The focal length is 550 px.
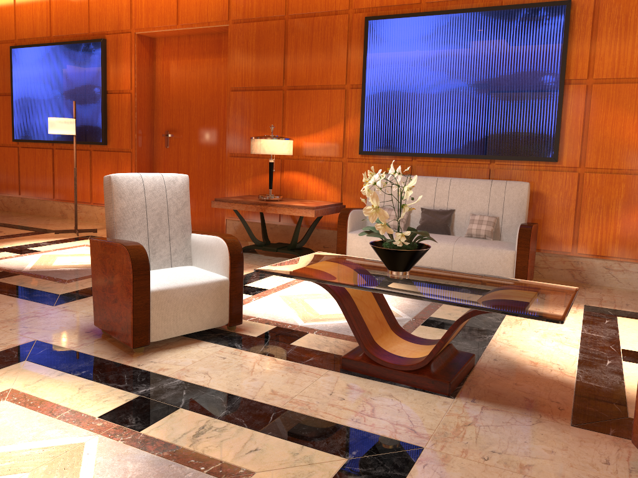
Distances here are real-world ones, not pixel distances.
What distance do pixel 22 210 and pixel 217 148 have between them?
376cm

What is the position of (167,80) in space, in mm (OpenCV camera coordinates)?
(-2108, -1897, 7673)

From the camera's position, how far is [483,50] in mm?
5340

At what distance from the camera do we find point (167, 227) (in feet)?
11.5

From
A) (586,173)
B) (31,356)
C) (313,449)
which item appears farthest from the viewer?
(586,173)

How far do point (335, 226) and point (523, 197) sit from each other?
210cm

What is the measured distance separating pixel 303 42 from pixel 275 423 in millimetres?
4868

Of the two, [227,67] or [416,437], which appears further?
[227,67]

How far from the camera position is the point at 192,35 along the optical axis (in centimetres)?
739

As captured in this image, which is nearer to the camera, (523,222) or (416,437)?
(416,437)

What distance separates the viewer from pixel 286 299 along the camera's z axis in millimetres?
4254

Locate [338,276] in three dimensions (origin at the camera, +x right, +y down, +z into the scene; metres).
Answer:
(0.10, 0.31, 2.91)

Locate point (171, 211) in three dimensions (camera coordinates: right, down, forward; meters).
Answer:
(-0.95, -0.03, 3.53)

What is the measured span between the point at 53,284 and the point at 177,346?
1877 millimetres

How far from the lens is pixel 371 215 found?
2677 millimetres

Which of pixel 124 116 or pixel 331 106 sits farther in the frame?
pixel 124 116

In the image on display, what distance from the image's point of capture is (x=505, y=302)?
2.49 meters

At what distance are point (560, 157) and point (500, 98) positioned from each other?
31.1 inches

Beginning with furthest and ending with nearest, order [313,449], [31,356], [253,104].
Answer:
[253,104] > [31,356] > [313,449]

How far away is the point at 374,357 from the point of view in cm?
282

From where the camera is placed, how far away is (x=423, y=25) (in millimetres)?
5578

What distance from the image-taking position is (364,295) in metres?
3.12

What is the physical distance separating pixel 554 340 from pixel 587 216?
203 cm
